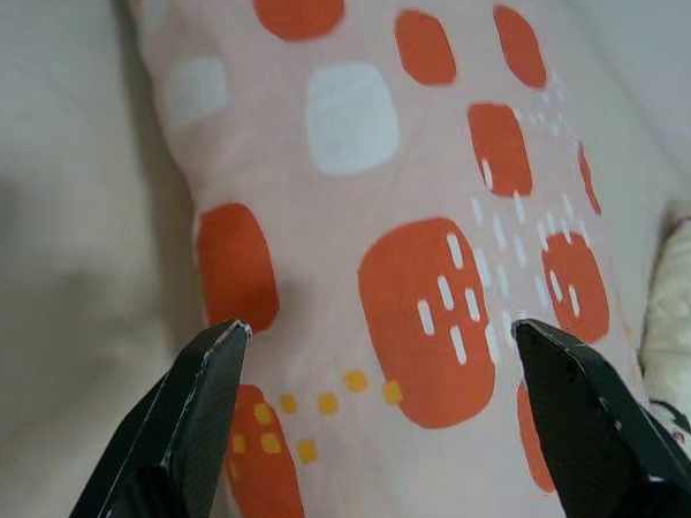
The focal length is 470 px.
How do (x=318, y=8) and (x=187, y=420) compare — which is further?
(x=318, y=8)

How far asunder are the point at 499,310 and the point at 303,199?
0.355 feet

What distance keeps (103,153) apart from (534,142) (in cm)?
26.4

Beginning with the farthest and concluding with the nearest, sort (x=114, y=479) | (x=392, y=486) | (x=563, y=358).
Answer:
(x=392, y=486) → (x=563, y=358) → (x=114, y=479)

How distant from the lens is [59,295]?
0.264 metres

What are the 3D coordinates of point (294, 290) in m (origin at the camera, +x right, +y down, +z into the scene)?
(-0.023, 0.014, 0.214)

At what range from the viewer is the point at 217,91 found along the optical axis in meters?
0.241

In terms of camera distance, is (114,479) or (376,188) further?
(376,188)

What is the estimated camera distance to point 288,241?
21.9 cm

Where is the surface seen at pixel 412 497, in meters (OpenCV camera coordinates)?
(0.029, 0.102, 0.199)

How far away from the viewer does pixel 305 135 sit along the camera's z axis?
22.5 cm

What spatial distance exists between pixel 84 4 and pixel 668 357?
2.286ft

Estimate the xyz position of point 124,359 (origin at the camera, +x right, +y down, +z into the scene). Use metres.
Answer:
(-0.129, 0.059, 0.274)

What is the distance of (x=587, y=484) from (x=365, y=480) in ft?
0.449

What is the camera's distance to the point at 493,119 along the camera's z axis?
0.844 feet

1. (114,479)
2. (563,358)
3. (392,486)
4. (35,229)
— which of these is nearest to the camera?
(114,479)

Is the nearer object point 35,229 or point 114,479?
point 114,479

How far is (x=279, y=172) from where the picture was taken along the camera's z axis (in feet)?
0.736

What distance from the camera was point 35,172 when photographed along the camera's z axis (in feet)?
0.886

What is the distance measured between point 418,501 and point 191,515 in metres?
0.149

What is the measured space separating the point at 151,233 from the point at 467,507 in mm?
234

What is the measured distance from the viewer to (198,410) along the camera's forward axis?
80 mm

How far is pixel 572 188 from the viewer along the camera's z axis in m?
0.287
